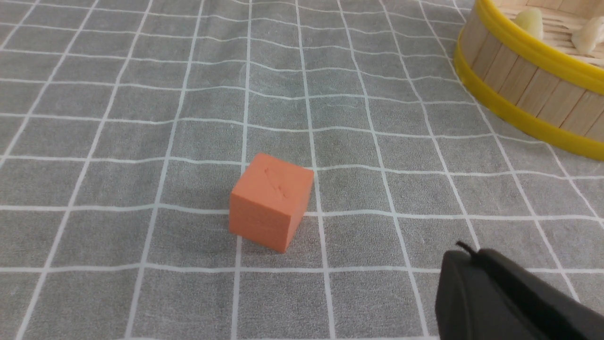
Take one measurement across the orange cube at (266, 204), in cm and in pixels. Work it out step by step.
Physical span ≈ 4.8 cm
Edge pixels: (252, 241), (284, 161)
Apparent span = √((284 − 252)² + (241 − 161)²) = 86 px
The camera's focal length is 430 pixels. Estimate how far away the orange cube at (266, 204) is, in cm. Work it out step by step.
Depth = focal length × physical span / apparent span = 430 × 4.8 / 86 = 24.0 cm
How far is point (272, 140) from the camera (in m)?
0.304
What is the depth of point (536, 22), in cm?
38.5
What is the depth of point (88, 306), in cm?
20.2
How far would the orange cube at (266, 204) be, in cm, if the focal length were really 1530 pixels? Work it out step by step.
Depth = focal length × physical span / apparent span = 1530 × 4.8 / 86 = 85.4 cm
